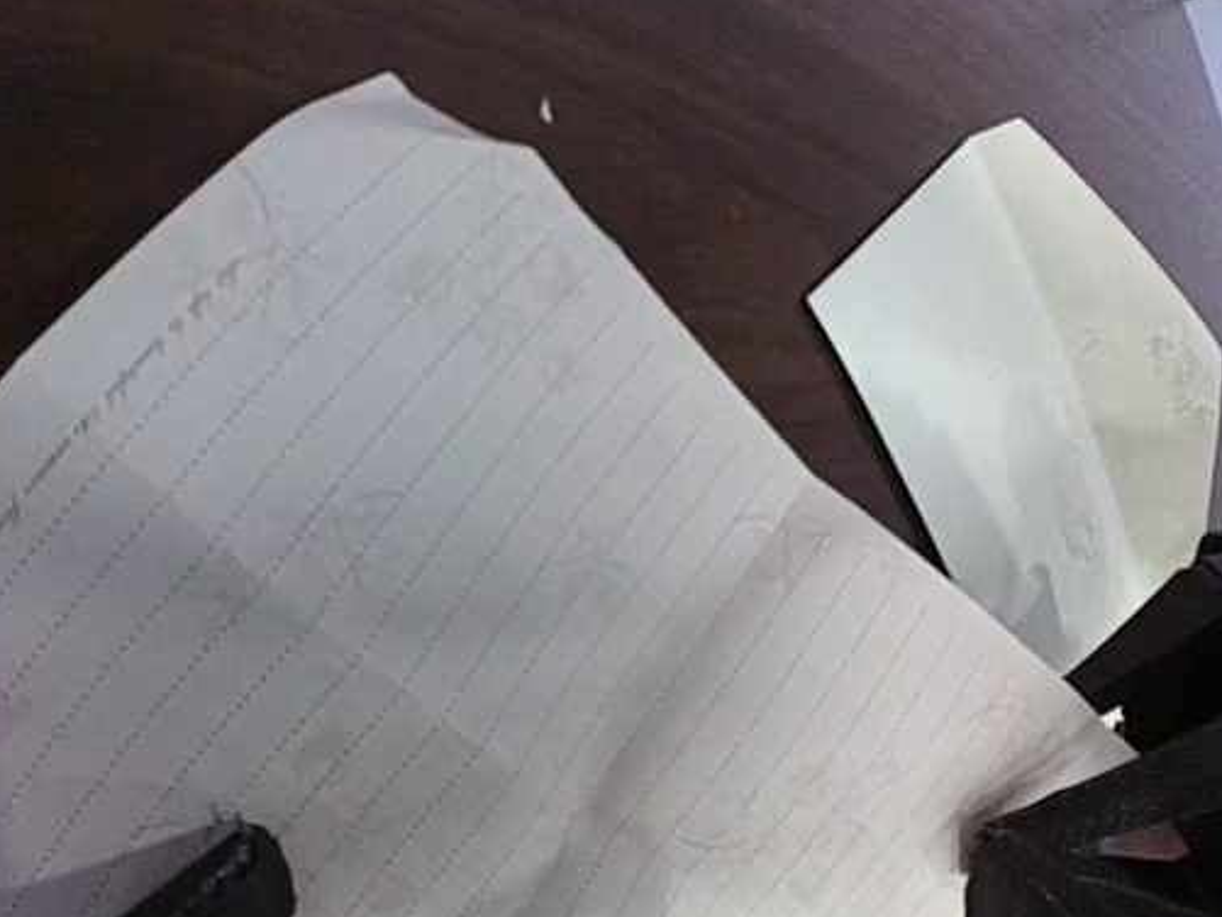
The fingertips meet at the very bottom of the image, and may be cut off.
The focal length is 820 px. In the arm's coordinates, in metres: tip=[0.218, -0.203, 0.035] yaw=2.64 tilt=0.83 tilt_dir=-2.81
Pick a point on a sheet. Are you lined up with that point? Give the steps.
Sheet: pixel (371, 537)
Spot straight below the gripper: (516, 833)
Error right in the image ≈ -0.025 m
Error up in the image ≈ 0.045 m
Image right, in the arm's axes = (cos(yaw), sin(yaw)) = (cos(2.64), sin(2.64)) = (-0.877, 0.481)
Image up, in the arm's axes = (-sin(yaw), cos(yaw)) = (-0.481, -0.877)
Move = error right × image right + error up × image up = -0.025 × (-0.877, 0.481) + 0.045 × (-0.481, -0.877) = (0.000, -0.051) m
Target = tip + move = (0.218, -0.203) + (0.000, -0.051) = (0.218, -0.254) m
Distance to move = √(0.000² + (-0.051)²) = 0.051 m
Lined up (within 0.02 m)? 0.051 ≥ 0.02, so no
